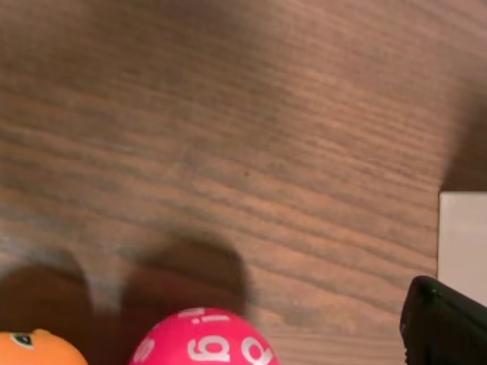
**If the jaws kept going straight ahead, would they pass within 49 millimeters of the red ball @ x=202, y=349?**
No

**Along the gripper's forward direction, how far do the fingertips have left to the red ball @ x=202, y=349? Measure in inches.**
About 1.6 inches

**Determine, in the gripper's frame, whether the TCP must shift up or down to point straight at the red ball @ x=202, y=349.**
Down

